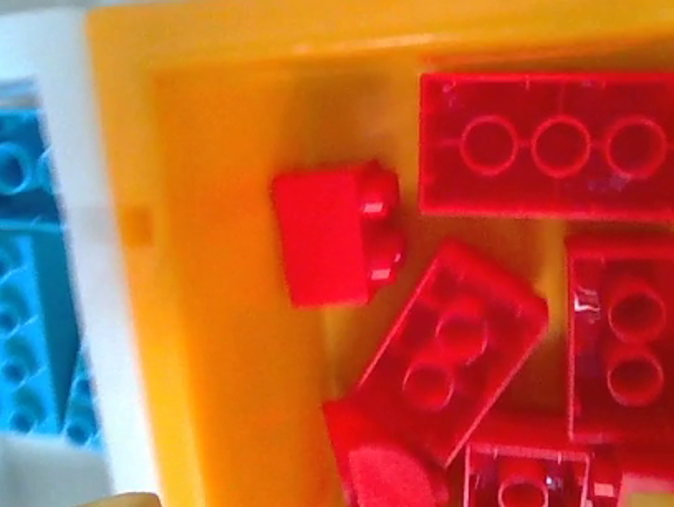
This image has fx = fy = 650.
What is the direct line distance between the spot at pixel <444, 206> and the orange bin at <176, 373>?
approx. 2.8in

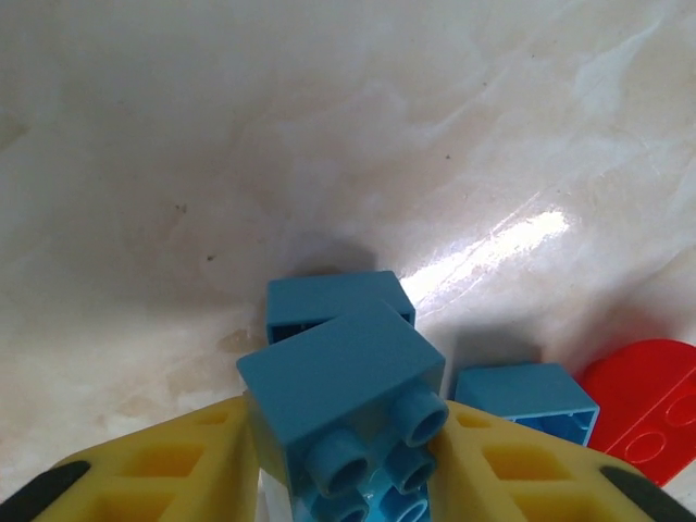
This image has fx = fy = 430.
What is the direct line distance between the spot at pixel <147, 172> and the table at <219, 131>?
approx. 0.7in

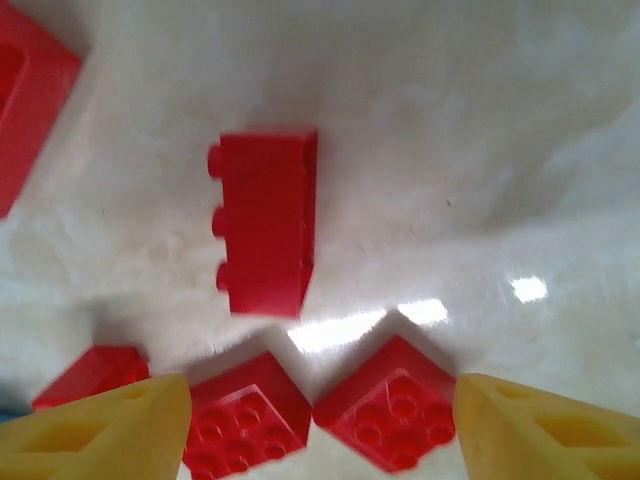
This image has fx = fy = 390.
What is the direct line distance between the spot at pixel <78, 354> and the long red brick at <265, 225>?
approx. 4.6in

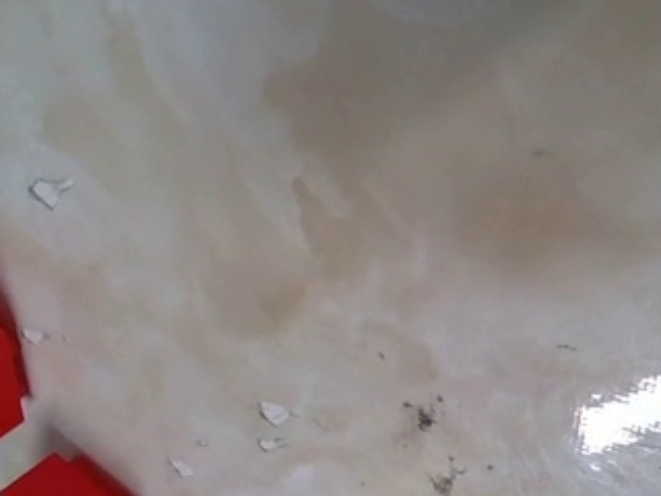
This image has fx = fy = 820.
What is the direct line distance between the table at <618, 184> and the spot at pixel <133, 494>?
approx. 7.1in

